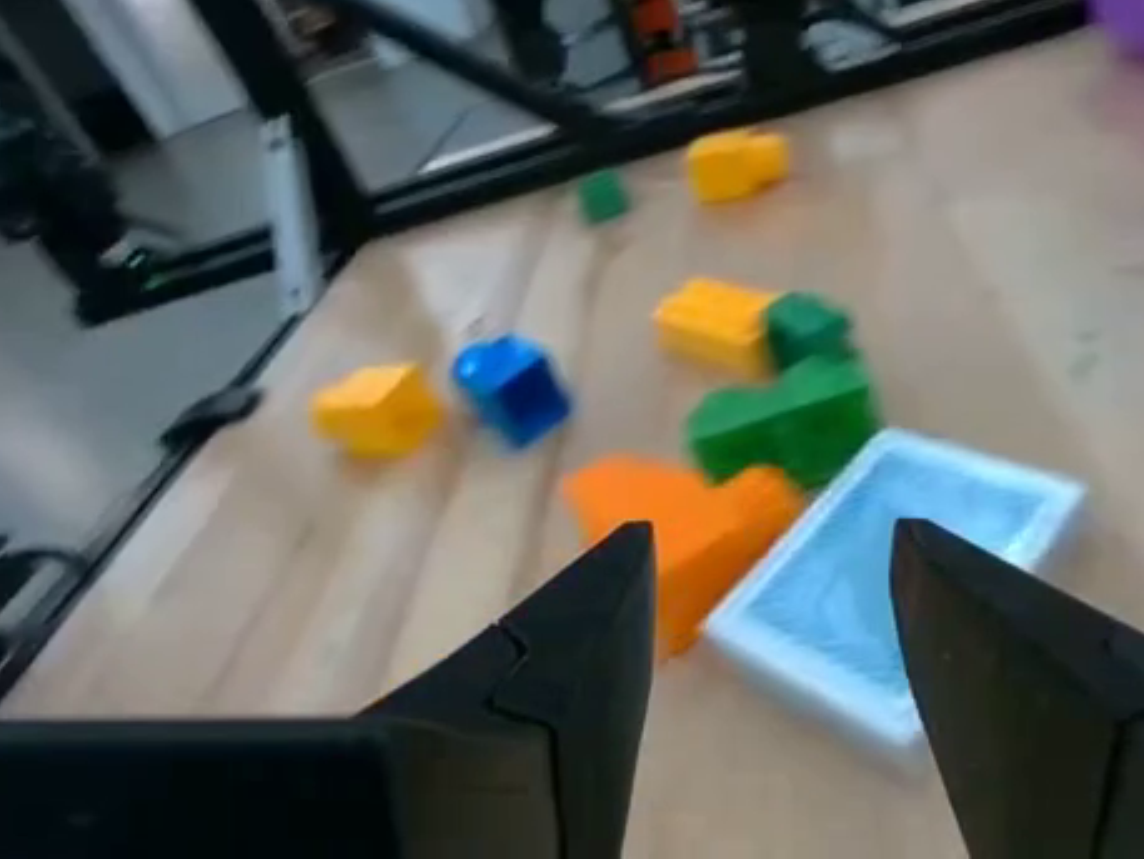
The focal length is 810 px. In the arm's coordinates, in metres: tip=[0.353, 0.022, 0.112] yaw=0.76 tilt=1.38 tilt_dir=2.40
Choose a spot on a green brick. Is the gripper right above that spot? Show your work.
Green brick: pixel (777, 421)
Going straight down, the gripper lands: below the image
Gap right in the image ≈ -0.006 m
Gap up in the image ≈ 0.139 m
Image right, in the arm's axes = (cos(yaw), sin(yaw)) = (cos(0.76), sin(0.76)) = (0.725, 0.689)
Image up, in the arm's axes = (-sin(yaw), cos(yaw)) = (-0.689, 0.725)
Move = gap right * image right + gap up * image up = -0.006 * (0.725, 0.689) + 0.139 * (-0.689, 0.725) = (-0.100, 0.097) m
Target = tip + move = (0.353, 0.022) + (-0.100, 0.097) = (0.253, 0.119) m
Length of the move = sqrt((-0.100)^2 + 0.097^2) = 0.139 m
Lined up (within 0.02 m)? 0.139 >= 0.02, so no
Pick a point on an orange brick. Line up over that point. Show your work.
Orange brick: pixel (679, 539)
Going straight down, the gripper lands: below the image
Gap right in the image ≈ -0.039 m
Gap up in the image ≈ 0.095 m
Image right, in the arm's axes = (cos(yaw), sin(yaw)) = (cos(0.76), sin(0.76)) = (0.725, 0.689)
Image up, in the arm's axes = (-sin(yaw), cos(yaw)) = (-0.689, 0.725)
Move = gap right * image right + gap up * image up = -0.039 * (0.725, 0.689) + 0.095 * (-0.689, 0.725) = (-0.094, 0.042) m
Target = tip + move = (0.353, 0.022) + (-0.094, 0.042) = (0.259, 0.064) m
Length of the move = sqrt((-0.094)^2 + 0.042^2) = 0.103 m
Already lined up (within 0.02 m)? 0.103 >= 0.02, so no
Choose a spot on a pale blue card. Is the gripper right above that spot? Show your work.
Pale blue card: pixel (844, 569)
Going straight down, the gripper lands: below the image
Gap right in the image ≈ 0.005 m
Gap up in the image ≈ 0.084 m
Image right, in the arm's axes = (cos(yaw), sin(yaw)) = (cos(0.76), sin(0.76)) = (0.725, 0.689)
Image up, in the arm's axes = (-sin(yaw), cos(yaw)) = (-0.689, 0.725)
Move = gap right * image right + gap up * image up = 0.005 * (0.725, 0.689) + 0.084 * (-0.689, 0.725) = (-0.054, 0.064) m
Target = tip + move = (0.353, 0.022) + (-0.054, 0.064) = (0.299, 0.086) m
Length of the move = sqrt((-0.054)^2 + 0.064^2) = 0.084 m
Lined up (within 0.02 m)? 0.084 >= 0.02, so no
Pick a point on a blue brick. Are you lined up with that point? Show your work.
Blue brick: pixel (511, 386)
Going straight down, the gripper lands: below the image
Gap right in the image ≈ -0.113 m
Gap up in the image ≈ 0.211 m
Image right, in the arm's axes = (cos(yaw), sin(yaw)) = (cos(0.76), sin(0.76)) = (0.725, 0.689)
Image up, in the arm's axes = (-sin(yaw), cos(yaw)) = (-0.689, 0.725)
Move = gap right * image right + gap up * image up = -0.113 * (0.725, 0.689) + 0.211 * (-0.689, 0.725) = (-0.227, 0.075) m
Target = tip + move = (0.353, 0.022) + (-0.227, 0.075) = (0.126, 0.097) m
Length of the move = sqrt((-0.227)^2 + 0.075^2) = 0.239 m
Lined up (within 0.02 m)? 0.239 >= 0.02, so no
